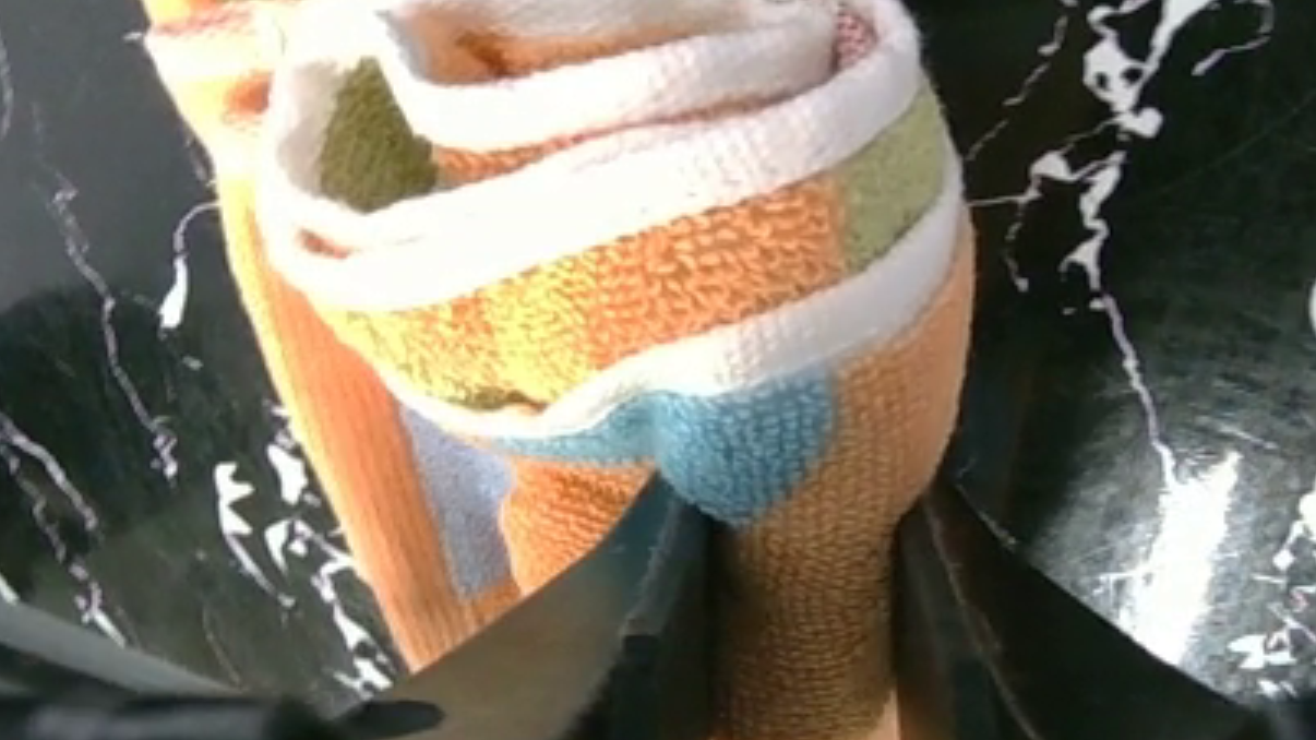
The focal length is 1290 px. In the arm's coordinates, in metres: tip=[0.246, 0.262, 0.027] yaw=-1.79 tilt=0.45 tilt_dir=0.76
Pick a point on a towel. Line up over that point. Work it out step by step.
Towel: at (590, 191)
Going straight down, the gripper lands at: (862, 377)
Gap right in the image ~ -0.007 m
Gap up in the image ~ 0.052 m
Image right, in the arm's axes = (cos(yaw), sin(yaw)) = (cos(-1.79), sin(-1.79)) = (-0.217, -0.976)
Image up, in the arm's axes = (-sin(yaw), cos(yaw)) = (0.976, -0.217)
Move = gap right * image right + gap up * image up = -0.007 * (-0.217, -0.976) + 0.052 * (0.976, -0.217) = (0.052, -0.004) m
Goal = tip + move = (0.246, 0.262) + (0.052, -0.004) = (0.298, 0.258) m
Distance to move = sqrt(0.052**2 + (-0.004)**2) = 0.052 m
Lined up before the move (within 0.02 m)? 0.052 >= 0.02, so no
